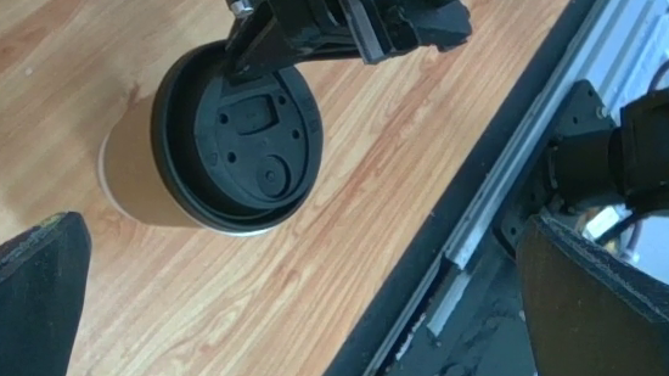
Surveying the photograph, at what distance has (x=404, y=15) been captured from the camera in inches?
9.59

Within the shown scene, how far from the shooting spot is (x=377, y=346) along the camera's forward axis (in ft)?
1.75

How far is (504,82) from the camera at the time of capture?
658 mm

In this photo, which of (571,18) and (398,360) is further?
(571,18)

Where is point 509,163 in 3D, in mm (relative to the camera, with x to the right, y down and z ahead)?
(140, -21, 641)

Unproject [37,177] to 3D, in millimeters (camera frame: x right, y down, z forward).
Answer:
(-152, -6, 399)

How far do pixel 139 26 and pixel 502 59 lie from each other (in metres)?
0.33

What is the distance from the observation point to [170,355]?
0.43m

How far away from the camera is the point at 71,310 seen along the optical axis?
14.0 cm

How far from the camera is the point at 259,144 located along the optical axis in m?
0.35

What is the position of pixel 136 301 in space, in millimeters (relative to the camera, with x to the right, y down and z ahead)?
(-106, 60, 426)

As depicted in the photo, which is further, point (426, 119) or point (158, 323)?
point (426, 119)

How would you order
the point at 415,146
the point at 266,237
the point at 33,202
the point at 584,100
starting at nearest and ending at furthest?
1. the point at 33,202
2. the point at 266,237
3. the point at 415,146
4. the point at 584,100

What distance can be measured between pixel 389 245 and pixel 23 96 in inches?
10.39

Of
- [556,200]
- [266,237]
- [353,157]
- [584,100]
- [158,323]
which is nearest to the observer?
[158,323]

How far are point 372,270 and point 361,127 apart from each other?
0.323 feet

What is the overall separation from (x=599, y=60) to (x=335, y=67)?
13.04 inches

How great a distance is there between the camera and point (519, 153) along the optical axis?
64.9 centimetres

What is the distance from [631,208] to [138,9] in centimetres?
39.6

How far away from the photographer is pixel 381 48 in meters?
0.24

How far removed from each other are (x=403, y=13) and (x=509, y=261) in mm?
415

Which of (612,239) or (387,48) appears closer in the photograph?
(387,48)

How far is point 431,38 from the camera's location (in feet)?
0.89
